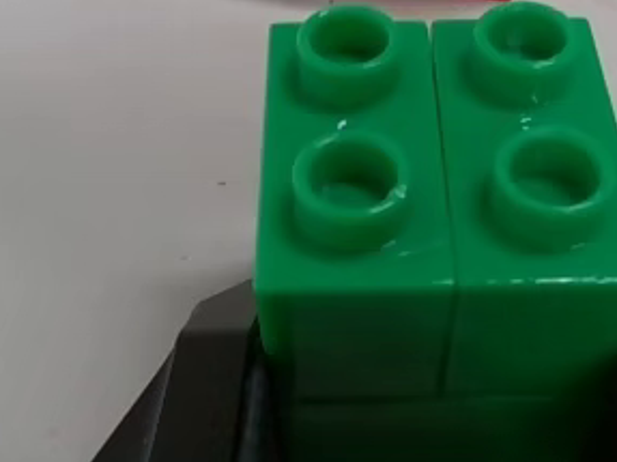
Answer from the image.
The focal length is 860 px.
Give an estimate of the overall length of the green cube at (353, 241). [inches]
1.5 inches
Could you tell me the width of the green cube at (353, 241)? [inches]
0.6 inches
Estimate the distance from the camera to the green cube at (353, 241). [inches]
2.8 inches
